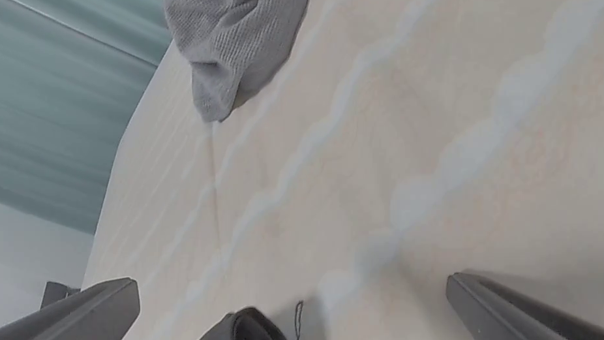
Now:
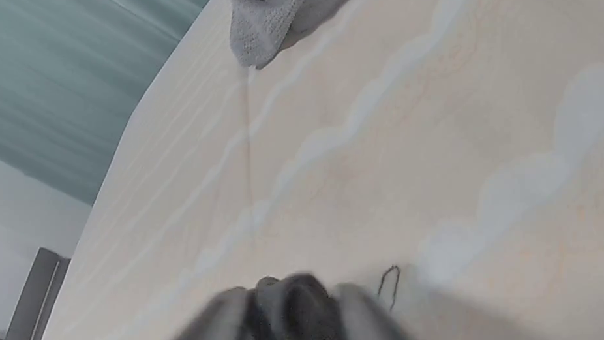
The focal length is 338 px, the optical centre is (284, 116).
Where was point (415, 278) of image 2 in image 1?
[314, 309]
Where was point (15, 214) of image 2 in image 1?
[18, 253]
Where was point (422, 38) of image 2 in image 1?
[325, 121]
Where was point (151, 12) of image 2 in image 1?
[125, 42]
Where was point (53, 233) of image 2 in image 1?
[59, 265]
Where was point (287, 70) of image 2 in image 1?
[239, 129]
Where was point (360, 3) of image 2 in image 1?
[288, 73]
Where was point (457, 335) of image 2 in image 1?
out of view
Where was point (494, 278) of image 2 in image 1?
[352, 312]
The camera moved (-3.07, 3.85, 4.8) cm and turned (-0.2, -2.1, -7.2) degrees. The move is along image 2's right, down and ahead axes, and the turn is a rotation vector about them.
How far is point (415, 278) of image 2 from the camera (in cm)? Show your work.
Same point in image 1: (314, 309)
Lens distortion: too large to triangulate
Depth ~ 8.8 cm
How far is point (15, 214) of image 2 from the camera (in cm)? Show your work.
Same point in image 1: (18, 253)
Lens distortion: too large to triangulate
Depth ~ 189.7 cm
